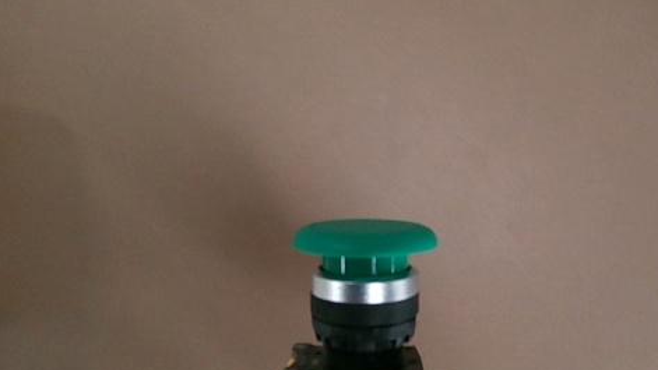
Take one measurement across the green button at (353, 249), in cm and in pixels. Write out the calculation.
Real size: about 3.6 cm
Edges: (296, 249), (432, 249)
Size in the image = 432 - 296 = 136 px
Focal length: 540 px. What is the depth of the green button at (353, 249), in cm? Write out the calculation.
Depth = focal length * real size / size in the image = 540 * 3.6 / 136 = 14.3 cm
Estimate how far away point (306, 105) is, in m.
0.401
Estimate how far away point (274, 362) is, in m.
0.416
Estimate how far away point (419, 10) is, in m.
0.402
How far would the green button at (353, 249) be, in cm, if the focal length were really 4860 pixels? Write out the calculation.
Depth = focal length * real size / size in the image = 4860 * 3.6 / 136 = 128.6 cm
